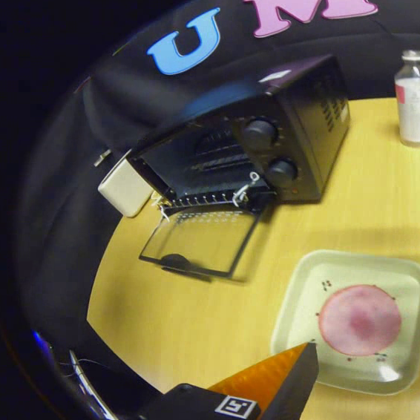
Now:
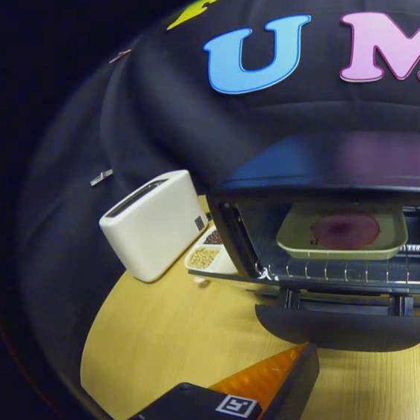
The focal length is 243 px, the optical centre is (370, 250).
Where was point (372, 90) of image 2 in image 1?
[286, 37]
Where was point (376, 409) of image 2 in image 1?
[204, 291]
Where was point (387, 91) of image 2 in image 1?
[300, 34]
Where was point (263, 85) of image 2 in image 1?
[199, 60]
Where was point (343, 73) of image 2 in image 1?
[256, 33]
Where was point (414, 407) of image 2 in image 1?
[221, 293]
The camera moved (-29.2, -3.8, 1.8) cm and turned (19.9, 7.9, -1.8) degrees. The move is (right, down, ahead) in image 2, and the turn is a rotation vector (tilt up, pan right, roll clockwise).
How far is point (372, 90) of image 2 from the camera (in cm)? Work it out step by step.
Match in image 1: (286, 37)
Lens distortion: too large to triangulate
Depth by eye ≈ 53.0 cm
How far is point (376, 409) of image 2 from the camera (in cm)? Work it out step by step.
Match in image 1: (204, 291)
Lens distortion: too large to triangulate
Depth by eye ≈ 20.3 cm
